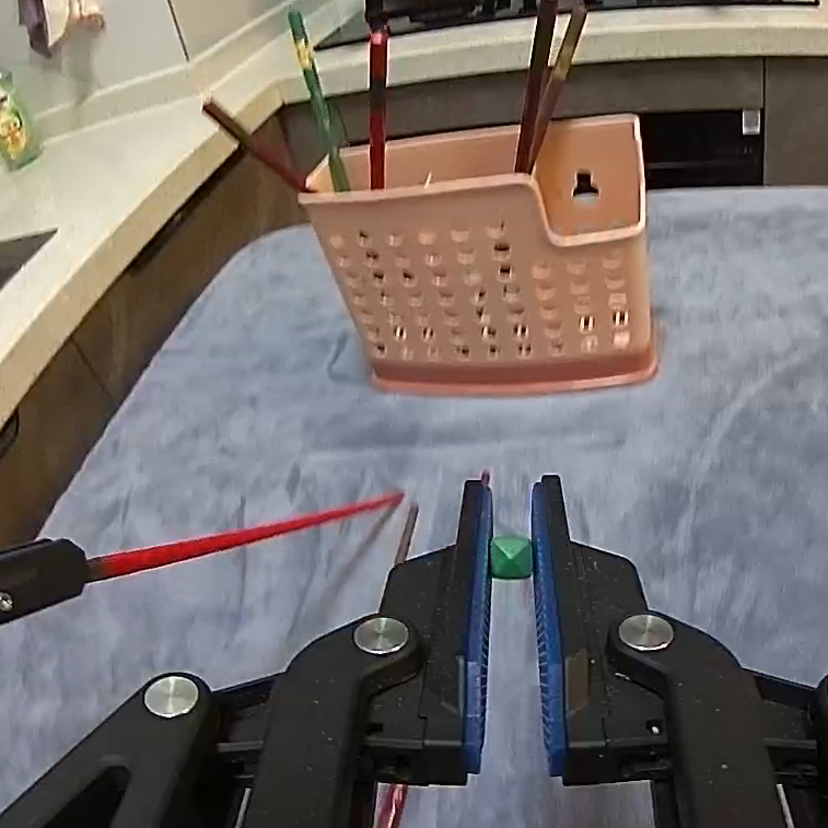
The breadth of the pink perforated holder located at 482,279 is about 181 mm.
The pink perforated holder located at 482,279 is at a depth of 369 mm.
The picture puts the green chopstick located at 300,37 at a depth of 371 mm.
